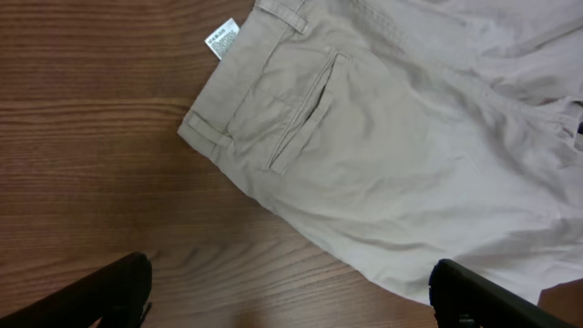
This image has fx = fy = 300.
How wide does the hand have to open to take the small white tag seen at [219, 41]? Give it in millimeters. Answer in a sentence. A gripper closing on the small white tag seen at [219, 41] needs an opening of about 21 mm.
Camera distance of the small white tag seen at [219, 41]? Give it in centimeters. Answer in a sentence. From where the picture was taken, the small white tag seen at [219, 41] is about 30.2 cm away.
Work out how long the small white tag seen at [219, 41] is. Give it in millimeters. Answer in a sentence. The length of the small white tag seen at [219, 41] is about 36 mm.
